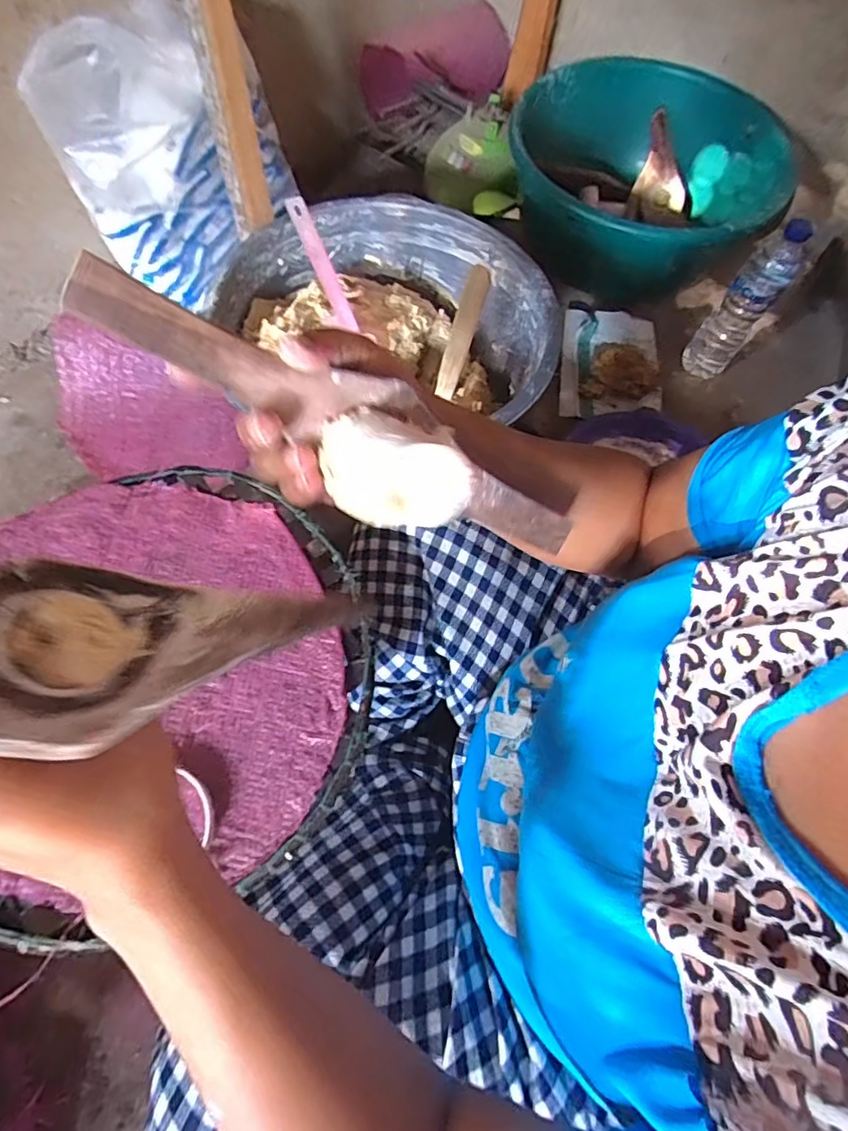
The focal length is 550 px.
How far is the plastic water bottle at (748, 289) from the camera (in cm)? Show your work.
Edge pixels: (812, 223), (686, 374)
Real span ≈ 27.7 cm
Span in the image = √((812 − 686)² + (374 − 223)²) = 197 px
Distance = focal length × real span / span in the image = 550 × 27.7 / 197 = 77.3 cm
